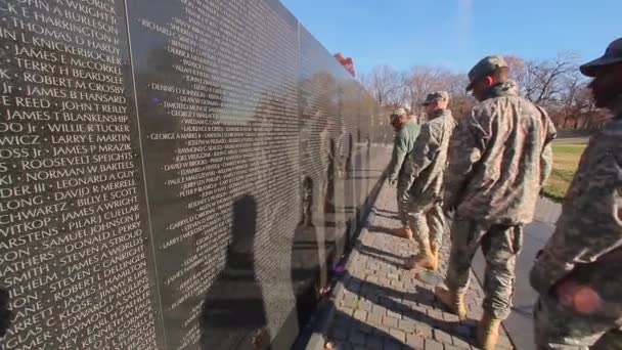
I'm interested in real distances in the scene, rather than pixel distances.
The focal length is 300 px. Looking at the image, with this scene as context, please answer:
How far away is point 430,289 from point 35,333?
4052mm

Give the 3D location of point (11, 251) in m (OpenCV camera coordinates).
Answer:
(-0.79, 0.20, 0.80)

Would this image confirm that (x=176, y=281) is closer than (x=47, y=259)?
No

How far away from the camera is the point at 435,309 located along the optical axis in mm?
3512

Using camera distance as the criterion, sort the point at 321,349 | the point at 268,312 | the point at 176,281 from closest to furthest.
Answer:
the point at 176,281 < the point at 268,312 < the point at 321,349

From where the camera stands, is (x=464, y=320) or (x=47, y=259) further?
(x=464, y=320)

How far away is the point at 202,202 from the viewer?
4.98 feet

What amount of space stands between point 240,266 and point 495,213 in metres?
2.18

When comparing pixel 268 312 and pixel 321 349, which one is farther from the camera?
pixel 321 349

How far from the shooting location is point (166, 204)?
1.29 m

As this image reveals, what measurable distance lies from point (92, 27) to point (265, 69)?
1312 millimetres

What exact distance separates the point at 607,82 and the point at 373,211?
6.51 meters

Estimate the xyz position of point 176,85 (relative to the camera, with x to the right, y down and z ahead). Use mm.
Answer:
(-602, -401, 1353)

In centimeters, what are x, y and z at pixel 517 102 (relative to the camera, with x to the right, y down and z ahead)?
(179, -63, 262)

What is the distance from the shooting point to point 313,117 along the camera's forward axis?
3.31 metres

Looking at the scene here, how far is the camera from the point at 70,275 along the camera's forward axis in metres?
0.94

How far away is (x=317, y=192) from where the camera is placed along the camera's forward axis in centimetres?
355

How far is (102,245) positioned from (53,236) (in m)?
0.16

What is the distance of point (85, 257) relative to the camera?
986 mm

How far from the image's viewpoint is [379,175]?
35.0 ft

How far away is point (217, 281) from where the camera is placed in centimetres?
167

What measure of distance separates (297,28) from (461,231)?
2.54 metres

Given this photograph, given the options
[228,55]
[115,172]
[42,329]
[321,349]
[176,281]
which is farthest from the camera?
[321,349]
